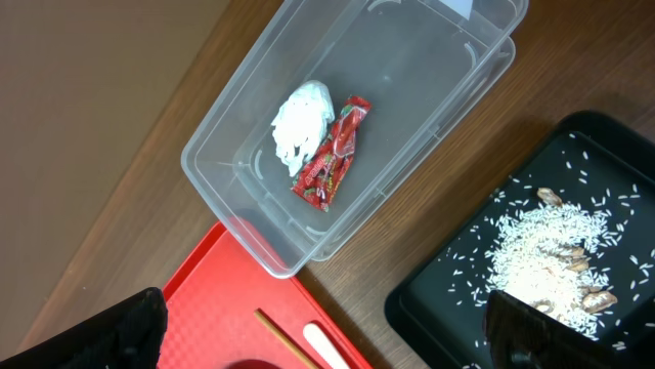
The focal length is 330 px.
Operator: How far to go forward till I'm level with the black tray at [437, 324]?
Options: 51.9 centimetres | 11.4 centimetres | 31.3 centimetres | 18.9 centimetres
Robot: 18.9 centimetres
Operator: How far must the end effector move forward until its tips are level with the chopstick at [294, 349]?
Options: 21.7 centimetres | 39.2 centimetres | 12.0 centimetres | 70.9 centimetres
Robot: 21.7 centimetres
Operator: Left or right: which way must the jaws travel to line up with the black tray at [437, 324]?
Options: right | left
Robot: right
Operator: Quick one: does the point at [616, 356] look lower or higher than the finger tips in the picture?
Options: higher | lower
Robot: lower
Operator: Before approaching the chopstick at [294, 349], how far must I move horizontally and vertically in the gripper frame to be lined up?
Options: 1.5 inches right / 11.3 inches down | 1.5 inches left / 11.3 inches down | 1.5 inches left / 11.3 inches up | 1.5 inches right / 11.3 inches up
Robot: 1.5 inches left / 11.3 inches down
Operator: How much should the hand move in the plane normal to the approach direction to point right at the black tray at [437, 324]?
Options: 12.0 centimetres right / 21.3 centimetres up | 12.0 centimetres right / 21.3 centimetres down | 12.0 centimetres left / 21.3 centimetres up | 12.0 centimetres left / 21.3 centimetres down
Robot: 12.0 centimetres right / 21.3 centimetres down
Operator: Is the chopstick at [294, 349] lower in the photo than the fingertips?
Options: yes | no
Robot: yes
